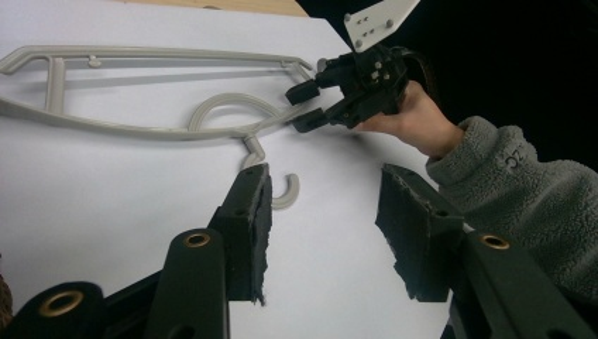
Input: Is the camera closer to pixel [177, 146] than to pixel [439, 163]? Answer yes or no.
Output: Yes.
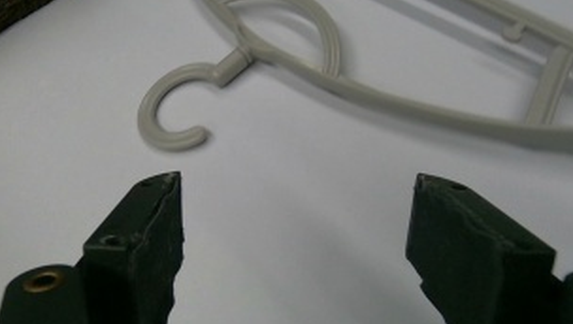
Input: Is the camera closer to pixel [264, 262] than to pixel [430, 42]? Answer yes or no.
Output: Yes.
